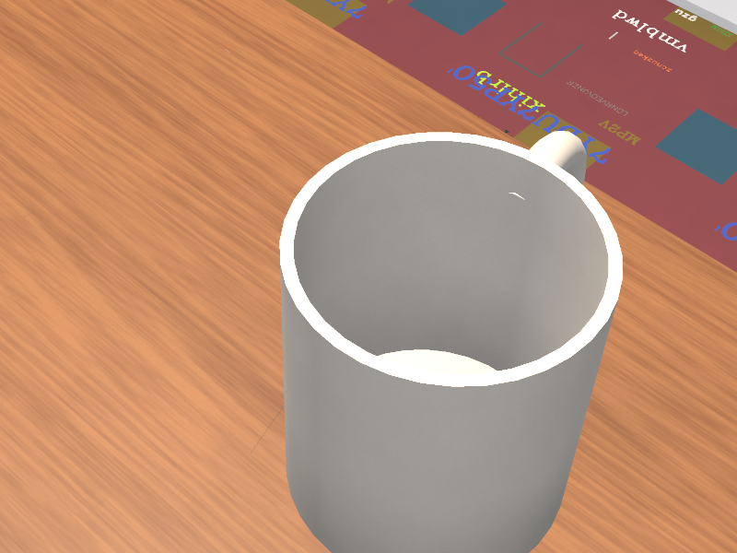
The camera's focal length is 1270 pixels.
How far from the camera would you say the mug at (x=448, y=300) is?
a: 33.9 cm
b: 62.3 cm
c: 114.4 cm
a
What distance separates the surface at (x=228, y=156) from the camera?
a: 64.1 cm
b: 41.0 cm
b
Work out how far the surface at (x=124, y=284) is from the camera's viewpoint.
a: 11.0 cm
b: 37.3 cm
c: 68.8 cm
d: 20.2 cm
b
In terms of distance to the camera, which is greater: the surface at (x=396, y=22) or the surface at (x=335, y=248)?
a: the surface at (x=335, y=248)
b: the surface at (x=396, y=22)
b
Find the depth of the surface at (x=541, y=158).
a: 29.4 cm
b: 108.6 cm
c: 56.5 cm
a
